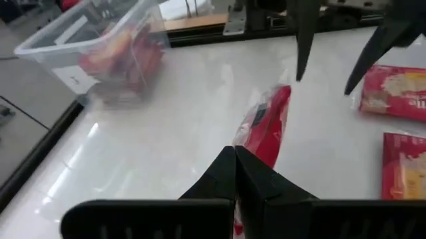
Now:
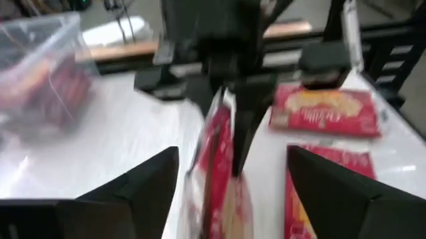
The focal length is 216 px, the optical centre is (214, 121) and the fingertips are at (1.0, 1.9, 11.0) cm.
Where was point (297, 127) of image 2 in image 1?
[399, 114]
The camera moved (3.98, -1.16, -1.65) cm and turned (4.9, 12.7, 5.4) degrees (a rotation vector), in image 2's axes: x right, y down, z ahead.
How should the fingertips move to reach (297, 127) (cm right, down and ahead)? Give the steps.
Match in image 1: (399, 114)
Lens distortion: small
Corrected for the turn = (399, 114) rotated by (-4.9, -12.7, -5.4) degrees = (328, 119)
Parallax in x = 328 - 297 = 31 px
Pixels from centre = 328 - 214 = 114 px
Depth = (focal length * move right - pixels from centre * move ahead) / parallax = (216 * 3.98 - 114 * (-1.65)) / 31 = (859.68 - (-188.1)) / 31 = 1047.78 / 31 = 33.8 cm
Right of the camera ≈ 13.1 cm
Down from the camera ≈ 0.8 cm
Offset = (right, down, depth) - fingertips = (13.1, 0.8, 33.8) - (1.0, 1.9, 11.0) = (12.1, -1.1, 22.8) cm
If I closed now, would that point be between the fingertips? no
